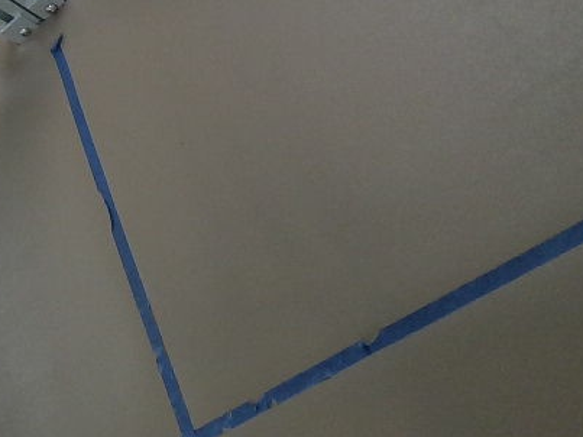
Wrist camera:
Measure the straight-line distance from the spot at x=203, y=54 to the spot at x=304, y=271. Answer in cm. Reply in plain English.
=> Estimated: 18.1 cm.
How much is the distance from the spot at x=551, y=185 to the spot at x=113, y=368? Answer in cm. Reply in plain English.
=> Estimated: 29.8 cm.
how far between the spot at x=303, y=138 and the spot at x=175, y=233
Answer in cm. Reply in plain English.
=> My estimate is 11.0 cm.
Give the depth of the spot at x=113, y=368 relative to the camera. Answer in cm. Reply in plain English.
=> Close to 45.1 cm.
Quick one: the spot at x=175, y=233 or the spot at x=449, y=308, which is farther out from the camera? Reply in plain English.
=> The spot at x=175, y=233, by depth.
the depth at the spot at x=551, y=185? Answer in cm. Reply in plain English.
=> The depth is 35.4 cm.
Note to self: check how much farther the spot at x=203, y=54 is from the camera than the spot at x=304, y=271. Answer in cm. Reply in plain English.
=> About 7.1 cm.
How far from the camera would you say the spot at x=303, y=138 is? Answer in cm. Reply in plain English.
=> That's 42.5 cm.
